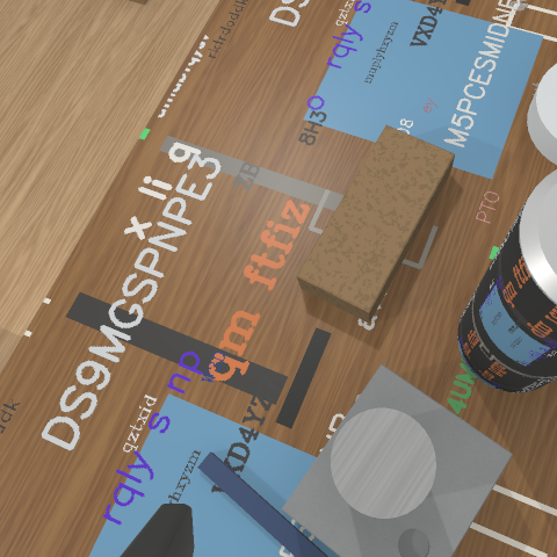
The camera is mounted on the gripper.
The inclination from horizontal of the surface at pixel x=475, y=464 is 0 deg.
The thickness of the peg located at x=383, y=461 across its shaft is 3.2 cm.
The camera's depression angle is 69 deg.
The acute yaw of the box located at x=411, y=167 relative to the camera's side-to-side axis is 59 deg.
